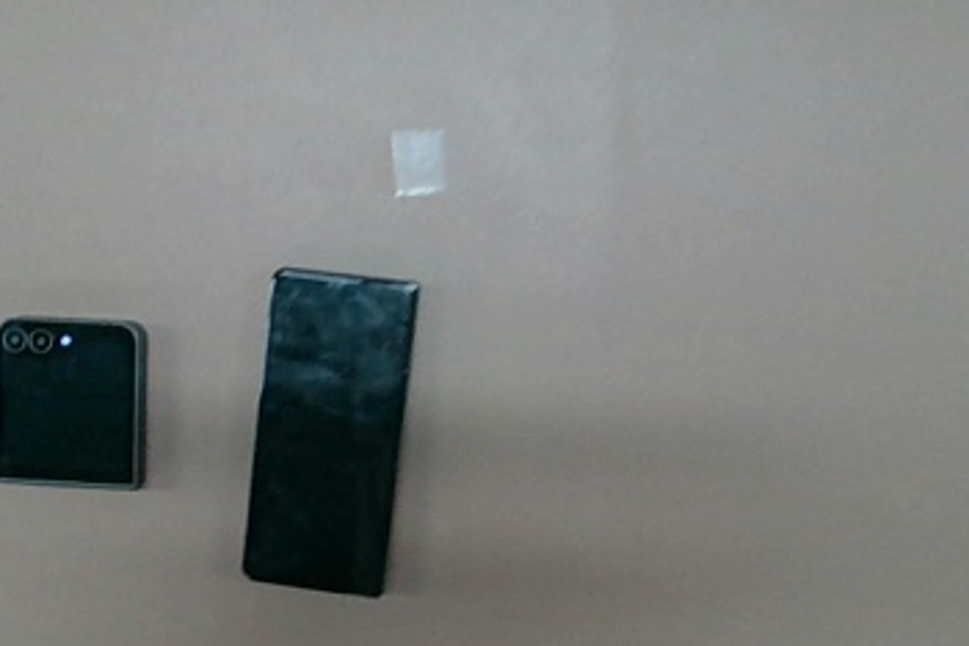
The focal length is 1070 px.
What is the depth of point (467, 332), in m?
0.525
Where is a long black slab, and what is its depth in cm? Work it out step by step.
Position in the image: (335, 432)
Endpoints: (311, 590), (346, 274)
Size in pixels = sqrt((346 - 311)**2 + (590 - 274)**2) = 318 px
Real size ~ 15.8 cm
Depth = focal length * real size / size in pixels = 1070 * 15.8 / 318 = 53.2 cm
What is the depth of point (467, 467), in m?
0.533
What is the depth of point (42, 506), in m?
0.549
